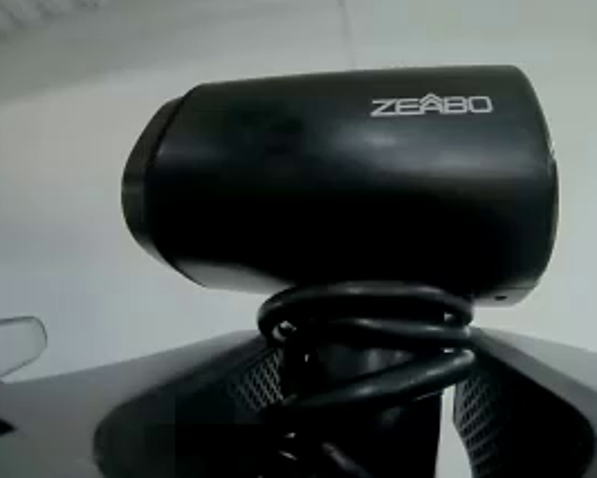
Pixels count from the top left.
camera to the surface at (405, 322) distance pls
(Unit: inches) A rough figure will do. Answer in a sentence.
The distance between the lens and the surface at (405, 322) is 4in.

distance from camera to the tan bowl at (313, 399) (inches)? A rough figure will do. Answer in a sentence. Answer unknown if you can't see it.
unknown

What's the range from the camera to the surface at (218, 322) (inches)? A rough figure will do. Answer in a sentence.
The surface at (218, 322) lies at roughly 43in from the camera.

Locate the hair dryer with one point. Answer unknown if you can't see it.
(342, 185)

